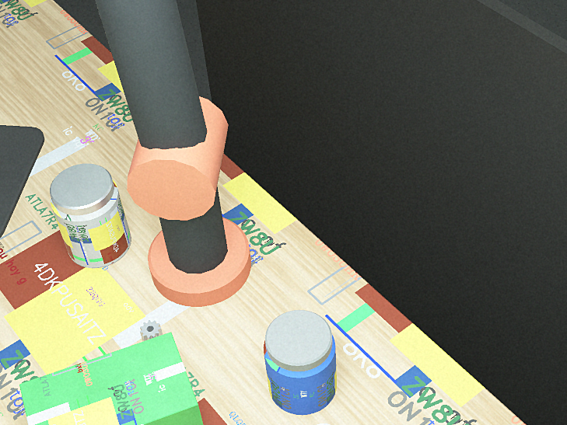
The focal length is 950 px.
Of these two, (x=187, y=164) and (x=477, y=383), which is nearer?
(x=187, y=164)

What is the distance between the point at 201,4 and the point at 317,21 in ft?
1.378

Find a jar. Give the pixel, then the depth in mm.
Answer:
[300, 362], 961 mm

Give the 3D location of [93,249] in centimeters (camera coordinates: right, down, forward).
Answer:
(-23.2, 4.5, 115.6)

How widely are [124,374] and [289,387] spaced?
0.579ft

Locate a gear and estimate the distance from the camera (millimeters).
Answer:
[150,330], 1114 millimeters

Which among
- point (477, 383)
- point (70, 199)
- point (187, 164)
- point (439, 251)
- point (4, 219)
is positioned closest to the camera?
point (187, 164)

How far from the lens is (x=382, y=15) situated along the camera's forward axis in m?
1.447

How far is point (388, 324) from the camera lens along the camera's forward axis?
1.108m

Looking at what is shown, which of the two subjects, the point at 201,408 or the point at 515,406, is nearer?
the point at 201,408

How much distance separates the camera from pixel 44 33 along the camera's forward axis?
152.6 cm

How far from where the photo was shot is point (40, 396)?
3.262 ft

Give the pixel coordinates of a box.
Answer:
[116, 401]

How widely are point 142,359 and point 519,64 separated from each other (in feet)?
2.064

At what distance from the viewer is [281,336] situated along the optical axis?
0.983 metres

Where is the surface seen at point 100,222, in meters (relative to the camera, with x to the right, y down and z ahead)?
(-0.218, 0.012, 1.129)

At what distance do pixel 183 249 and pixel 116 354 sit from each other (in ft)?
0.489

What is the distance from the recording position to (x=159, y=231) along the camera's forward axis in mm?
1184

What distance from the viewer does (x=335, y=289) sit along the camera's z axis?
1146 mm

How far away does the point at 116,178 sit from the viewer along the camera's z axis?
1.296 m
